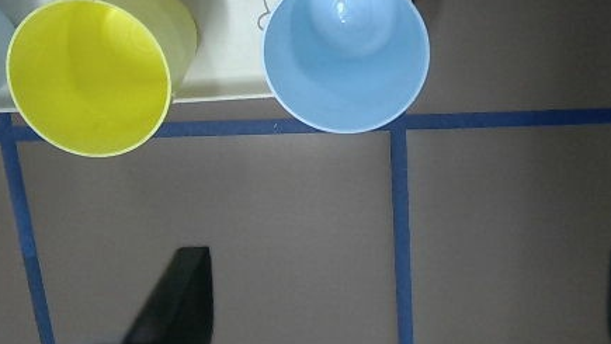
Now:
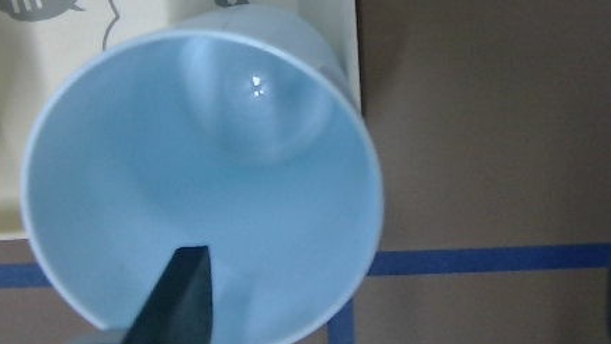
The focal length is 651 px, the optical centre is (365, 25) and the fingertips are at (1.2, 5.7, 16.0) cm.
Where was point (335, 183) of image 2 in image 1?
[401, 60]
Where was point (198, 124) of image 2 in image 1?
[319, 34]
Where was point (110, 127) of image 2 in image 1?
[285, 28]
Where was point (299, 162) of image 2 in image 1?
[378, 54]
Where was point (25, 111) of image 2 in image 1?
[217, 27]
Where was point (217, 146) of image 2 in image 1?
[330, 47]
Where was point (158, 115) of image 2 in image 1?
[301, 26]
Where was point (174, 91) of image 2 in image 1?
[307, 14]
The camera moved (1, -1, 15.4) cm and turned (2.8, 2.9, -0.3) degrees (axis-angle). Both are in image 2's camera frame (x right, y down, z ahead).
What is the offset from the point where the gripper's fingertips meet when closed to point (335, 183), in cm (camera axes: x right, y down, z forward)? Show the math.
Match in image 1: (401, 60)
Lens distortion: small
Without the rotation = (401, 60) rotated by (-2.8, -2.9, 0.3) degrees = (368, 92)
Disparity in y = 92 - 183 = -91 px
Pixels from centre = 92 - 25 = 67 px
Depth = (focal length × move down - pixels from centre × move ahead) / disparity = (651 × (-1) - 67 × 15.4) / (-91) = (-651 - 1031.8) / (-91) = -1682.8 / (-91) = 18.5 cm
Right of the camera = (x - centre x) × depth / focal length = (335 - 365) × 18.5 / 651 = -0.9 cm
Down from the camera = (y - centre y) × depth / focal length = (183 - 25) × 18.5 / 651 = 4.5 cm
From the fingertips = (right, down, depth) - fingertips = (-0.9, 4.5, 18.5) - (1.2, 5.7, 16.0) = (-2.1, -1.2, 2.5) cm
Between the fingers? no
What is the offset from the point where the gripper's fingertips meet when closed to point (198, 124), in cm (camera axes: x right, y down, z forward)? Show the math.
Match in image 1: (319, 34)
Lens distortion: small
Without the rotation = (319, 34) rotated by (-2.8, -2.9, 0.3) degrees = (285, 66)
Disparity in x = 285 - 198 = 87 px
Pixels from centre = 285 - 365 = -80 px
Depth = (focal length × move right - pixels from centre × move ahead) / disparity = (651 × 1 - (-80) × 15.4) / 87 = (651 - (-1232)) / 87 = 1883 / 87 = 21.6 cm
Right of the camera = (x - centre x) × depth / focal length = (198 - 365) × 21.6 / 651 = -5.5 cm
Down from the camera = (y - centre y) × depth / focal length = (124 - 25) × 21.6 / 651 = 3.3 cm
From the fingertips = (right, down, depth) - fingertips = (-5.5, 3.3, 21.6) - (1.2, 5.7, 16.0) = (-6.7, -2.4, 5.6) cm
Between the fingers? no
